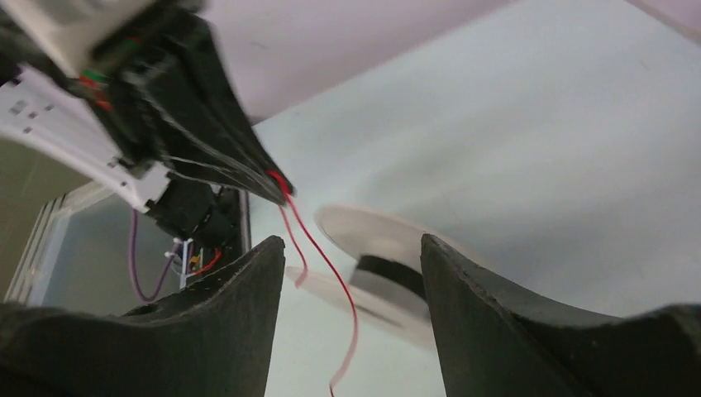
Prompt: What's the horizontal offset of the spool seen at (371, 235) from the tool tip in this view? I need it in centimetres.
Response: right 1.7

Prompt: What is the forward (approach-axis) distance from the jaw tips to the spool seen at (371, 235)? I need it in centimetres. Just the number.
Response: 10.5

